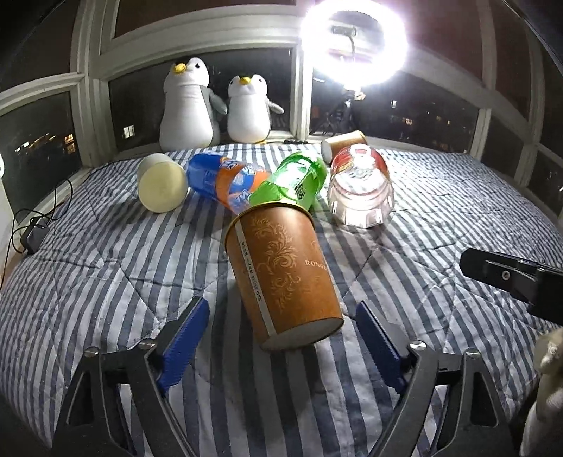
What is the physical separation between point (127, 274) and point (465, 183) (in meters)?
0.72

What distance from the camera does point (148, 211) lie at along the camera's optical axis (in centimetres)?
26.9

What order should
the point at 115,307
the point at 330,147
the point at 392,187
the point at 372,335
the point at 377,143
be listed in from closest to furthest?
1. the point at 372,335
2. the point at 115,307
3. the point at 392,187
4. the point at 330,147
5. the point at 377,143

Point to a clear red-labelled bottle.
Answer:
[360,190]

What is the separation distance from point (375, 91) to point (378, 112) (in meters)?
0.08

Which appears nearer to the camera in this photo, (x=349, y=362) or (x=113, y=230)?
(x=349, y=362)

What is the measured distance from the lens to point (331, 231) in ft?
0.79

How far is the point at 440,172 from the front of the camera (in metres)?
0.46

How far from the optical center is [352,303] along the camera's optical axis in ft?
0.54

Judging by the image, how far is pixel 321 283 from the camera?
117mm

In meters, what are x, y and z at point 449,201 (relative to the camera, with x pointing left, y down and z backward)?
(-0.322, -0.075, -0.323)

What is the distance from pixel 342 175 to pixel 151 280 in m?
0.22

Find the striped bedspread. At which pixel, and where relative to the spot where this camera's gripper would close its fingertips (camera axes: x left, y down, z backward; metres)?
(105, 266), offset (0.198, -0.004, -0.051)

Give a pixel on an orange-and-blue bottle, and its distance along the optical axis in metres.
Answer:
(225, 183), 0.231 metres

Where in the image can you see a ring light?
[353,42]

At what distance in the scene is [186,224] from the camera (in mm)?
248

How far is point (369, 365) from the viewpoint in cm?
12.1

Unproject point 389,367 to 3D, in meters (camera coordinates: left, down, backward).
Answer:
(-0.043, 0.051, -0.068)

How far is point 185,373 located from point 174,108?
0.57 meters

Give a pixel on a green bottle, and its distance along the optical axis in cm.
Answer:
(291, 183), 21.2 cm

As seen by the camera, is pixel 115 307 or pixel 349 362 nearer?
pixel 349 362

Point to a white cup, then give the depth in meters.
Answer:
[162, 186], 0.250 meters

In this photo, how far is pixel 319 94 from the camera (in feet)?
1.78
